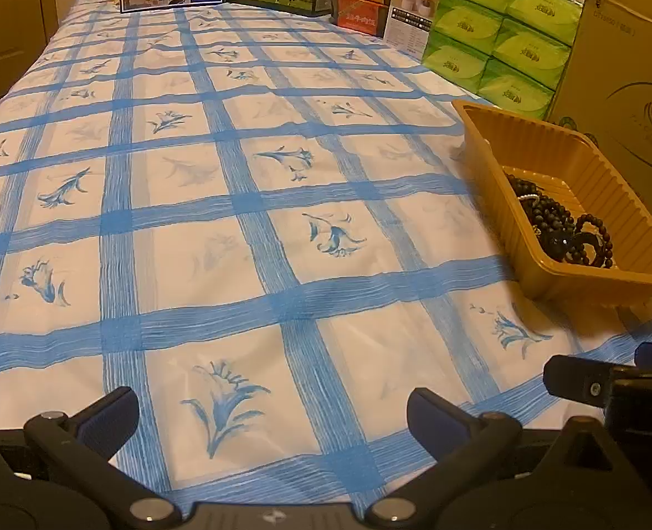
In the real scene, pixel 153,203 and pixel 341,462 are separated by 25.2 centimeters, point to point.
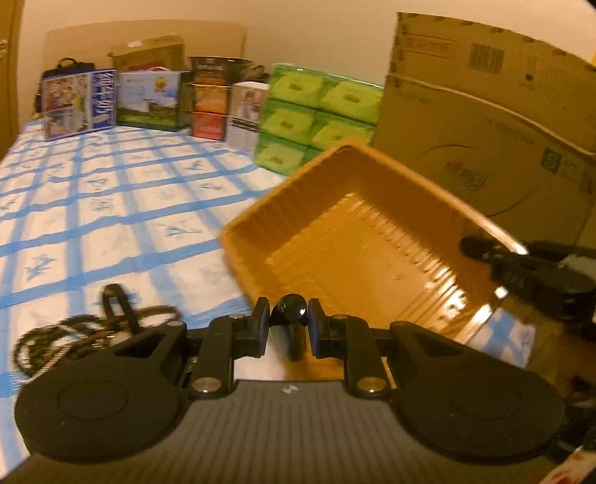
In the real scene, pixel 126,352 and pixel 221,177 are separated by 53.0 centimeters, point to point.
